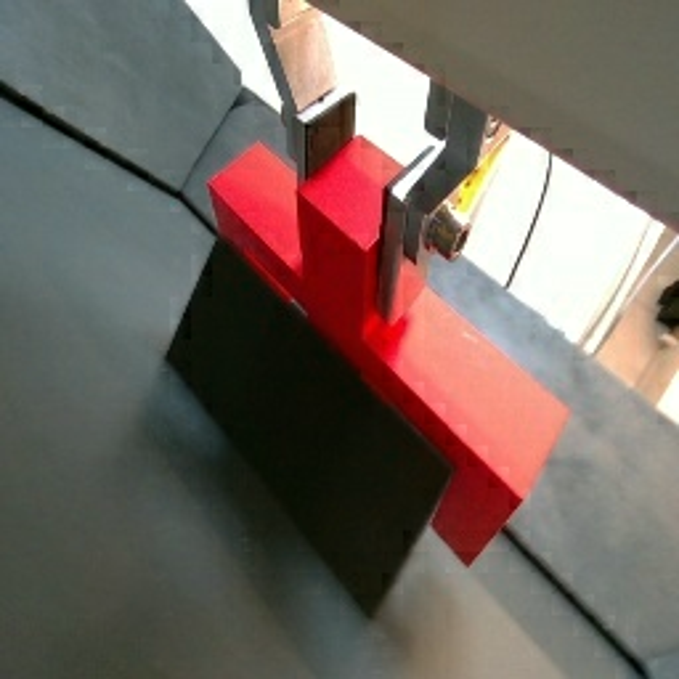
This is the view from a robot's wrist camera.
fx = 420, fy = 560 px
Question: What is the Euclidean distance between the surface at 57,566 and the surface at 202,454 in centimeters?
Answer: Approximately 6.5 cm.

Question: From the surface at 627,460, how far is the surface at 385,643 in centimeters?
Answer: The distance is about 34.7 cm.

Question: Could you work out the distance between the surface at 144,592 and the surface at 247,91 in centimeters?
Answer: Estimated: 64.6 cm.

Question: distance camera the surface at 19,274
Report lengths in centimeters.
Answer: Roughly 15.8 cm from the viewpoint.

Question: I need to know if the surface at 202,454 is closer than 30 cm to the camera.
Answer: yes

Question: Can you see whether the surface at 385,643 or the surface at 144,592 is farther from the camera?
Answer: It would be the surface at 385,643.

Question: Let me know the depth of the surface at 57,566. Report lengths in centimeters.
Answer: Approximately 8.5 cm.

